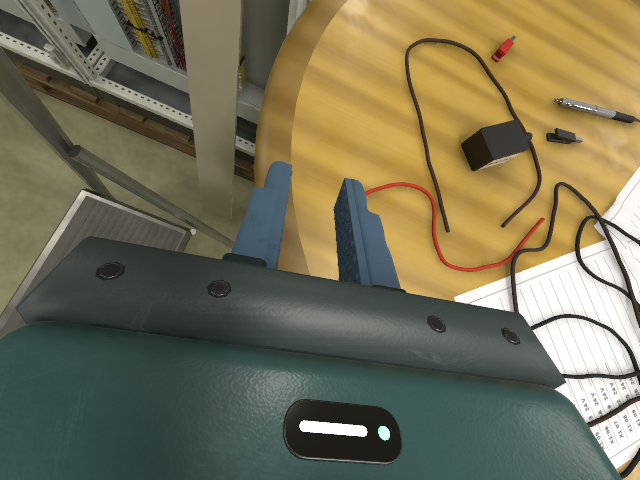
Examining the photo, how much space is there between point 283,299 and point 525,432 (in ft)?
0.169

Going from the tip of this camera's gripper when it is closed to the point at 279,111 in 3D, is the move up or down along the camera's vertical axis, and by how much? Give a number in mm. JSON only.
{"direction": "up", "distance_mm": 101}

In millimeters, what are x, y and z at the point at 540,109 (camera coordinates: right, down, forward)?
(277, -164, 355)

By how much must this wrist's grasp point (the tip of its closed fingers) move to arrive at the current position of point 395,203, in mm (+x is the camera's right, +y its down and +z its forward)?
(80, -9, 139)

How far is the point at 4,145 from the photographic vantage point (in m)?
1.223

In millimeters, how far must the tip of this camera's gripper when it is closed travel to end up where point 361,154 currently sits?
161

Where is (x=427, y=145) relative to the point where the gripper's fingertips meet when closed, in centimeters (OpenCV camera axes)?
(11.9, -7.4, 15.6)

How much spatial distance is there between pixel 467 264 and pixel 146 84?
136.6 cm

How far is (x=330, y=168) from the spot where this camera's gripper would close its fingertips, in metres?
0.140

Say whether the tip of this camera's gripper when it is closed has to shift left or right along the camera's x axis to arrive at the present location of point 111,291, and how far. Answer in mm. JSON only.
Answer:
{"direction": "left", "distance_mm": 35}

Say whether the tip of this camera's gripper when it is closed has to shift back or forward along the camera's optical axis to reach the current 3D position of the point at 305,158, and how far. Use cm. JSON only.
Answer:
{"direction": "forward", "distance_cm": 12.9}

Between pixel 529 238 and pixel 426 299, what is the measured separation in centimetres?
31.8

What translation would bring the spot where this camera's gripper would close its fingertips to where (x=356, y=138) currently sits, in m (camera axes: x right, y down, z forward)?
(0.041, -0.078, 0.145)

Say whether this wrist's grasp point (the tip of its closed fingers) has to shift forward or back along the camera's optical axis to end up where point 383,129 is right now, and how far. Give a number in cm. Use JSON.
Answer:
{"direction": "forward", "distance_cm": 15.4}

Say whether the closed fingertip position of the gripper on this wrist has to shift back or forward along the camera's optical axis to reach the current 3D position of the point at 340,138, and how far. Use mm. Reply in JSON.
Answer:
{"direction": "forward", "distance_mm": 141}

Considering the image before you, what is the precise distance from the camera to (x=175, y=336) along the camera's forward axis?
0.168 ft

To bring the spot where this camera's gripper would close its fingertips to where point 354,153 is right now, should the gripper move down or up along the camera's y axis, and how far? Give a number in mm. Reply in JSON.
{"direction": "up", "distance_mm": 61}

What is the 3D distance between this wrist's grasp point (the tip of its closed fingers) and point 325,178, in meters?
0.134

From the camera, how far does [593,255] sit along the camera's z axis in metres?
0.326

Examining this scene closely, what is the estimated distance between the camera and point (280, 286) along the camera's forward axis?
0.064 metres
